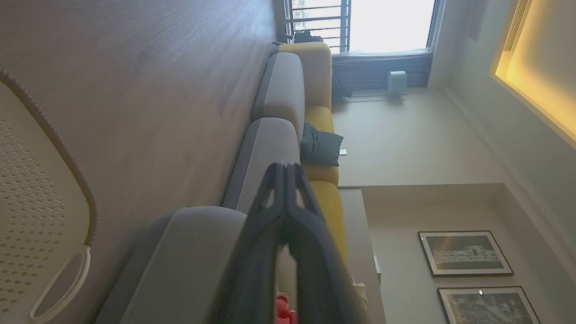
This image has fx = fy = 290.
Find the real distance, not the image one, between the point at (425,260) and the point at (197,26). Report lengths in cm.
233.3 cm.
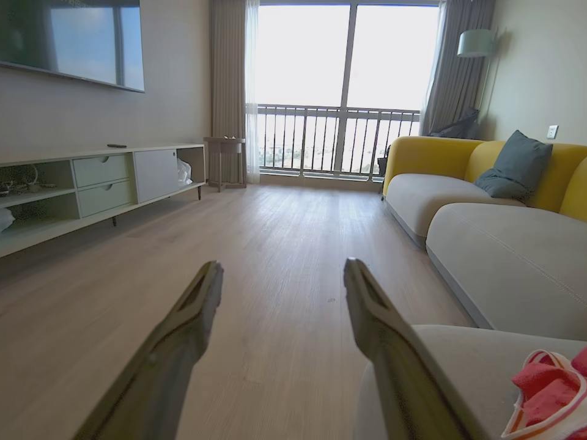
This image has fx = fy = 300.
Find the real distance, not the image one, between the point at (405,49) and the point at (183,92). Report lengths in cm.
242.6 cm.
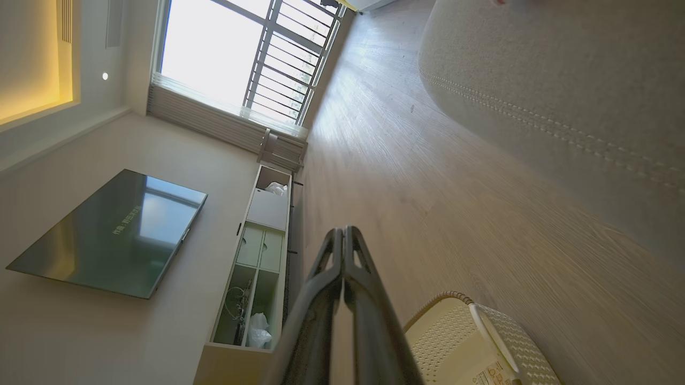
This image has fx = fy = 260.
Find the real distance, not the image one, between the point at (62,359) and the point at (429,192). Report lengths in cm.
182.3 cm.
